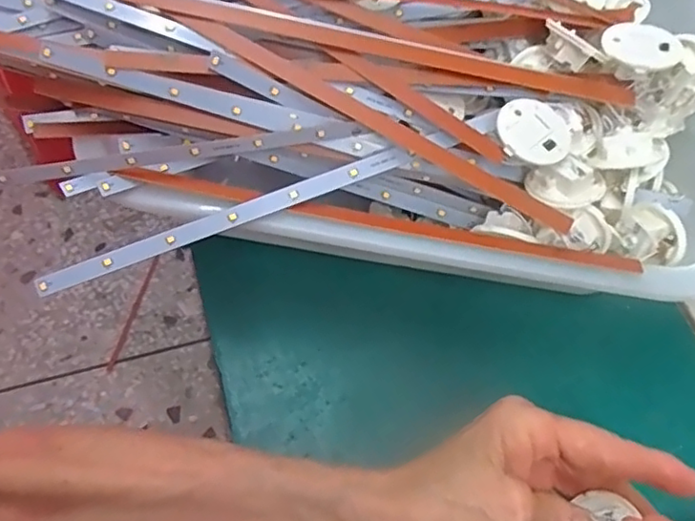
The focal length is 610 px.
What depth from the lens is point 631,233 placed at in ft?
1.091

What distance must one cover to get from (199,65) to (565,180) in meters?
0.195

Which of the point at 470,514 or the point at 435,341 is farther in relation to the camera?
the point at 435,341

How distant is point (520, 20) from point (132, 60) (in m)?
0.214

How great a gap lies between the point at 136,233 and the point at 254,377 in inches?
39.18

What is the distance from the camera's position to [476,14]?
34.7cm

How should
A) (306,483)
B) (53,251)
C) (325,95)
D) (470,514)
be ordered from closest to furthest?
1. (470,514)
2. (306,483)
3. (325,95)
4. (53,251)

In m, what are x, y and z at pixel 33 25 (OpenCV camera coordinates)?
(-0.169, -0.127, 0.317)

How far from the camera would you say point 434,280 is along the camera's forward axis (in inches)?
15.90

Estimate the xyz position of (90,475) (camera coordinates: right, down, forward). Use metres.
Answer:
(-0.128, 0.107, 0.294)

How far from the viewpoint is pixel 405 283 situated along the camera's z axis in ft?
1.315

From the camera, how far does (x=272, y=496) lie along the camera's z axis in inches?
11.28

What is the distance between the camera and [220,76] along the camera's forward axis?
12.17 inches

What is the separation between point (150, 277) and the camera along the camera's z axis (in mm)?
1222

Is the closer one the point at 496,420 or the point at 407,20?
the point at 496,420

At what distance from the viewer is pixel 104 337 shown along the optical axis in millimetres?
1156

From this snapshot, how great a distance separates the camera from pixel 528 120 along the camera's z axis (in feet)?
1.031

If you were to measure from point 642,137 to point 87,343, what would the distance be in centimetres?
107.9

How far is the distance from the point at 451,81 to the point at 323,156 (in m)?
0.078

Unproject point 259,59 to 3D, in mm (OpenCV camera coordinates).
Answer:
(-47, -106, 317)

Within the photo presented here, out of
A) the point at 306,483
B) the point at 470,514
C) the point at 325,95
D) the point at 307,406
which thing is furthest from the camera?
the point at 307,406

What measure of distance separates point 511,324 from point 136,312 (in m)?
0.953

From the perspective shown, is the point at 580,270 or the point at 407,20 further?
the point at 407,20
